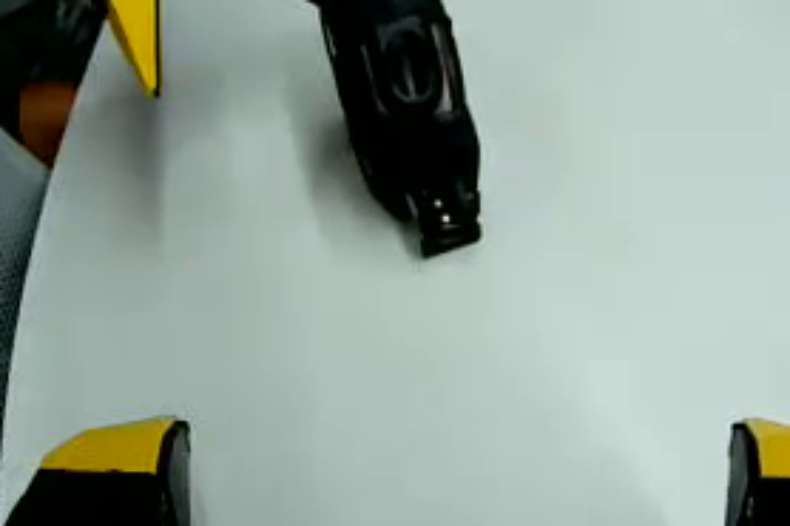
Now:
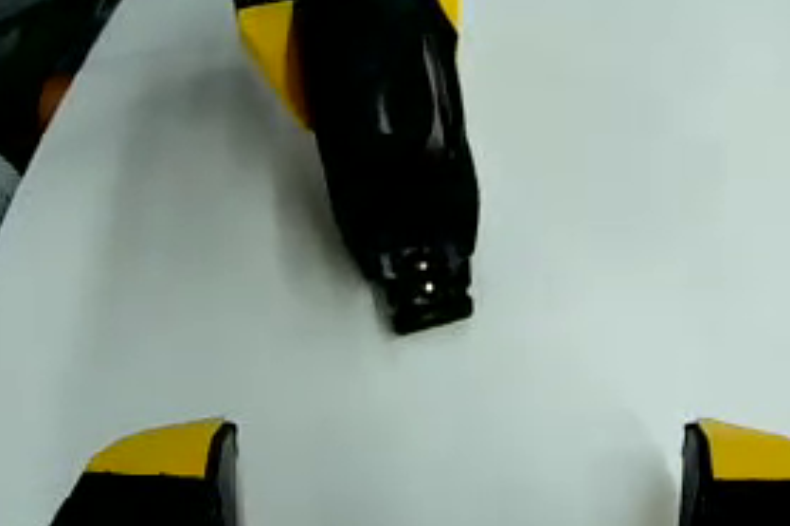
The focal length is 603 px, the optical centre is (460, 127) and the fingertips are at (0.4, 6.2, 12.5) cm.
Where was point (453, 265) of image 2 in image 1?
[464, 199]
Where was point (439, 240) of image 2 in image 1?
[449, 180]
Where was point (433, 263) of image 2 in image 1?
[446, 200]
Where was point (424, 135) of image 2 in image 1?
[434, 106]
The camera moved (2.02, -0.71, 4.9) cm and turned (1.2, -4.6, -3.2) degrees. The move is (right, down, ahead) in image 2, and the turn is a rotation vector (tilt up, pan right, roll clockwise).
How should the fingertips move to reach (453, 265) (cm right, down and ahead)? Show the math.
In image 1: (464, 199)
Lens distortion: small
Without the rotation = (464, 199) rotated by (-1.2, 4.6, 3.2) degrees = (508, 214)
Parallax in x = 508 - 453 = 55 px
Pixels from centre = 508 - 460 = 48 px
Depth = (focal length * move right - pixels from centre * move ahead) / parallax = (603 * 2.02 - 48 * 4.9) / 55 = (1218.06 - 235.2) / 55 = 982.86 / 55 = 17.9 cm
Right of the camera = (x - centre x) * depth / focal length = (453 - 460) * 17.9 / 603 = -0.2 cm
Down from the camera = (y - centre y) * depth / focal length = (265 - 127) * 17.9 / 603 = 4.1 cm
From the fingertips = (right, down, depth) - fingertips = (-0.2, 4.1, 17.9) - (0.4, 6.2, 12.5) = (-0.6, -2.1, 5.4) cm
Would closing now pinch that exact spot? no
